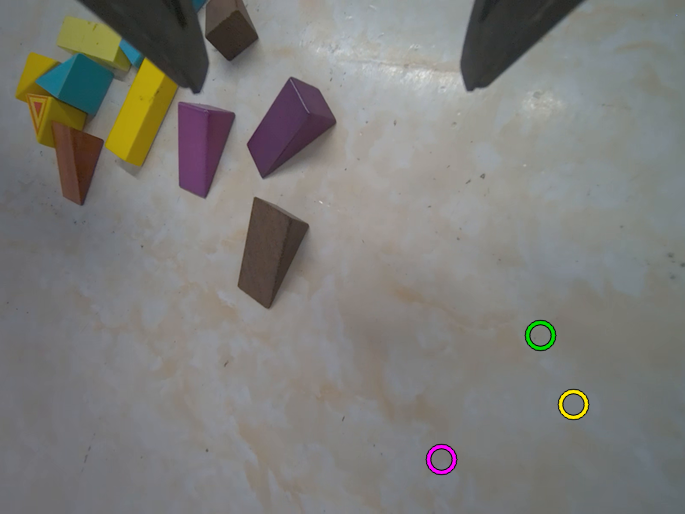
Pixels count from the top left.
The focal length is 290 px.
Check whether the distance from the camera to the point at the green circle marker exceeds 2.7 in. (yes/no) yes
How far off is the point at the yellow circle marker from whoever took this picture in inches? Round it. 6 in
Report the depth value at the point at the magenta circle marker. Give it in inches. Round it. 6 in
